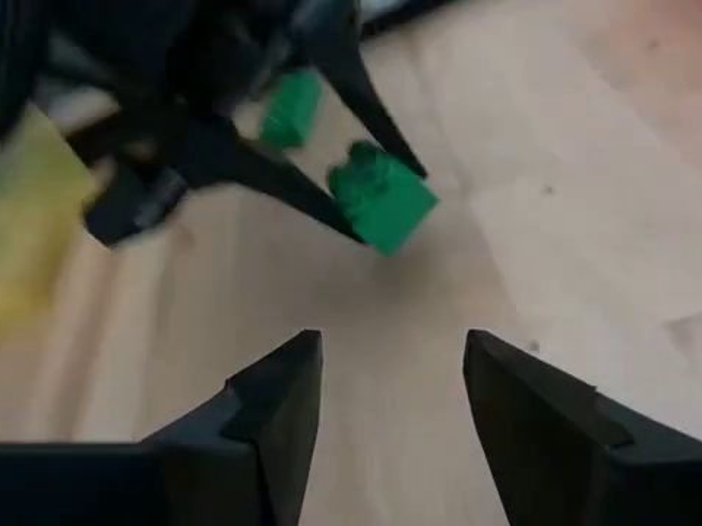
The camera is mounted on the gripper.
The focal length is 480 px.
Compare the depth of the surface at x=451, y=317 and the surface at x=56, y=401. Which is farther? surface at x=56, y=401
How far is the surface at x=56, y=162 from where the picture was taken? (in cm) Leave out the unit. 41.4
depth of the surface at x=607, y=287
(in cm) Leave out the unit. 18.8
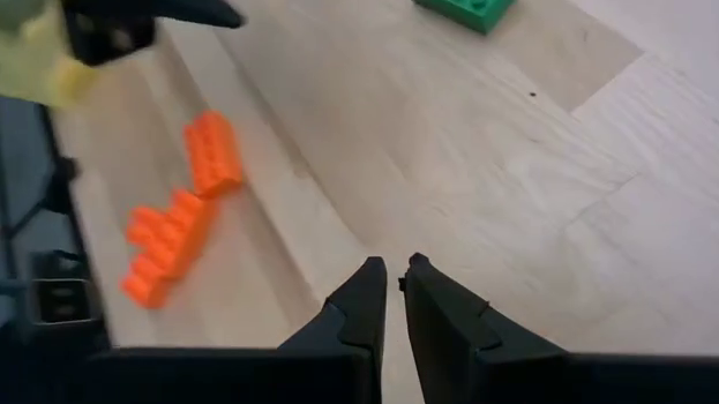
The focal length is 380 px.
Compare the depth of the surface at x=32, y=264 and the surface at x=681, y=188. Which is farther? surface at x=32, y=264
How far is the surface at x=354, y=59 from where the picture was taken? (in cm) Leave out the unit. 27.5
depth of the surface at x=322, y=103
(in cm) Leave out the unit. 27.8
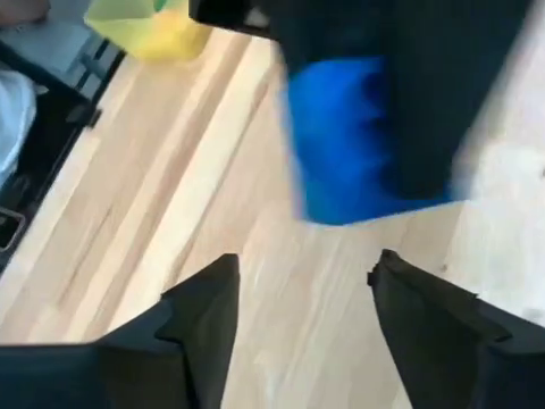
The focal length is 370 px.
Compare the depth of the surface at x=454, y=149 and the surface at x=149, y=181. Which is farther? surface at x=149, y=181
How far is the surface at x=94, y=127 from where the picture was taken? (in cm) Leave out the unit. 43.9
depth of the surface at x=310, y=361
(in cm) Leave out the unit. 24.2
